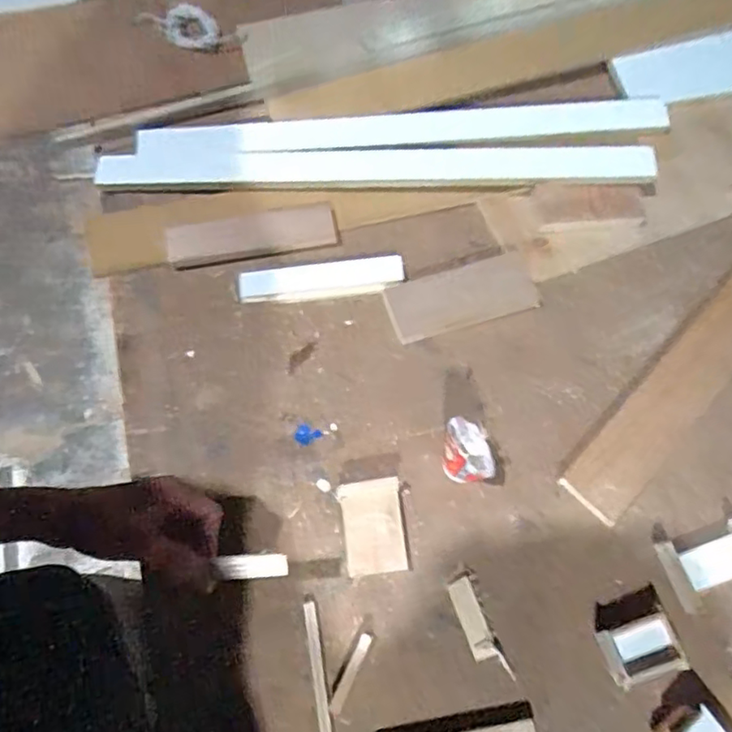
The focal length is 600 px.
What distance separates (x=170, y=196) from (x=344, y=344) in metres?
0.323

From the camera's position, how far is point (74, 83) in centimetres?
98.0

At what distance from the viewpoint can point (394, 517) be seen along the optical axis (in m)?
0.622

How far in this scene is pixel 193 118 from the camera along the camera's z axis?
33.13 inches

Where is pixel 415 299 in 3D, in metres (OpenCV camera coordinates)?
(0.061, -0.081, 0.739)

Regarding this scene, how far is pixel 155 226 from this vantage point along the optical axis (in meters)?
0.796

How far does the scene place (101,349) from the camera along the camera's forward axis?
5.126 ft

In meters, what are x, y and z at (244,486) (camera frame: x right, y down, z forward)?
(-0.133, 0.132, 0.663)

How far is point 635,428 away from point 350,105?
567 mm

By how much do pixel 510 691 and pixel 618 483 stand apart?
0.774 ft

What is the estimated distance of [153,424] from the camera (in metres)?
0.696

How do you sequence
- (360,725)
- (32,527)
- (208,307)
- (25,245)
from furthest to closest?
(25,245) > (208,307) > (360,725) > (32,527)

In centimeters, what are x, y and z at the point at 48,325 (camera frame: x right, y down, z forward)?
(-84.0, -10.6, 159.8)

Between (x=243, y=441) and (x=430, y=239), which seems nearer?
(x=243, y=441)

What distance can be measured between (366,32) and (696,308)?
584 millimetres

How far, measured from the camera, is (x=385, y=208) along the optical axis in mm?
792

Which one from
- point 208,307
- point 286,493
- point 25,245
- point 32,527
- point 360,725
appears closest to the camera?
point 32,527

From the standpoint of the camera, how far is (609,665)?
0.569 meters

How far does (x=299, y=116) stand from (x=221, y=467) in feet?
1.636

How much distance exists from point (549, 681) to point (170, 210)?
0.708 metres

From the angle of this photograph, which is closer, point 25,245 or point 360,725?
point 360,725

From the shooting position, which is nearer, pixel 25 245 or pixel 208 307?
pixel 208 307

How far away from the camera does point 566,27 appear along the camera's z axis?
2.723 ft
